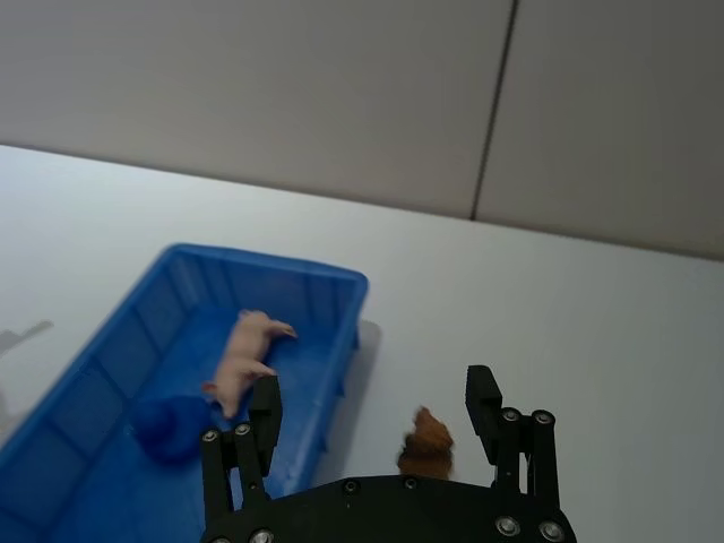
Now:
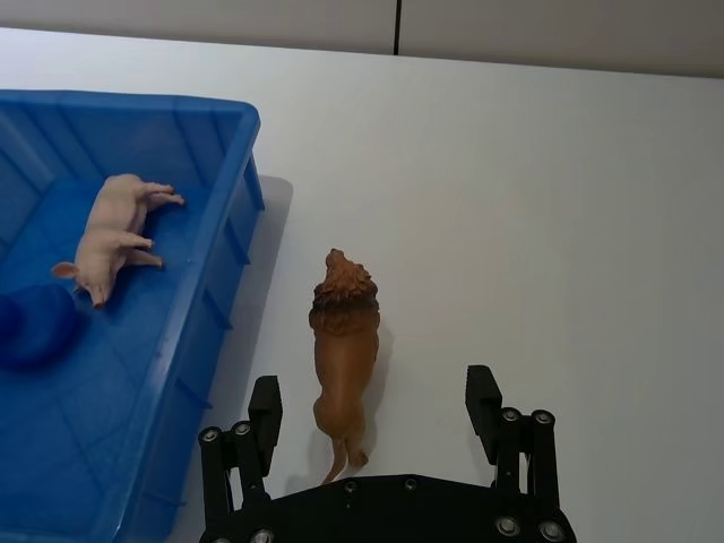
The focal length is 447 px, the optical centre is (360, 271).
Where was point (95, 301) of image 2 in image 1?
[226, 414]
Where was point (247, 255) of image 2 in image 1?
[342, 389]
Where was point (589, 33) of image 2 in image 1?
[643, 222]
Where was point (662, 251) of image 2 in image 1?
[709, 433]
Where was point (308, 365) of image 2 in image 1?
hidden
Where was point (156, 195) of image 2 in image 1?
[278, 330]
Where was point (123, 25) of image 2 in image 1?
[258, 178]
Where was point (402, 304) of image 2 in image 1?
[468, 451]
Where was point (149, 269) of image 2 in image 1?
hidden
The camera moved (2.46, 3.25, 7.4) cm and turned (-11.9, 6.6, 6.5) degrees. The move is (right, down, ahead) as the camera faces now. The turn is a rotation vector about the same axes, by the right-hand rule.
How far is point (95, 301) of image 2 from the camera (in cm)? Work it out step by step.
In image 1: (226, 414)
Lens distortion: small
With the camera's turn undone = (226, 414) rotated by (11.9, -6.6, -6.5) degrees = (188, 337)
Shift in x = 188 - 95 = 93 px
Pixels from centre = 188 - 360 = -172 px
Depth = (focal length × move right - pixels from centre × move ahead) / shift = (447 × 2.46 - (-172) × 7.4) / 93 = (1099.62 - (-1272.8)) / 93 = 2372.42 / 93 = 25.5 cm
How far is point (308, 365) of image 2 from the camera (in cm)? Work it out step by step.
In image 1: hidden, so can't triangulate
Estimated depth ≈ 25.1 cm
